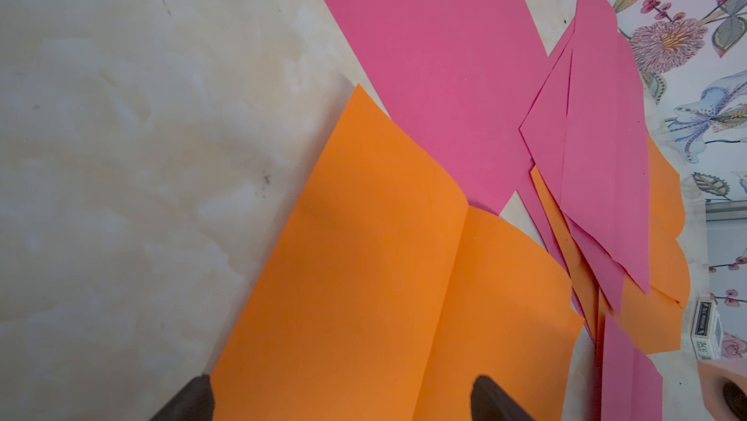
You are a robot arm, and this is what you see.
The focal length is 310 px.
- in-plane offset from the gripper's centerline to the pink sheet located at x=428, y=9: Right by 0.054 meters; up by 0.109 meters.
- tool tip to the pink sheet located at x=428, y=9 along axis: 0.168 meters.
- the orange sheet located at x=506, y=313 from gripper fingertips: 0.135 meters.
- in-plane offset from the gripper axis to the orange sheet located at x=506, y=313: Right by 0.098 meters; down by 0.044 meters.
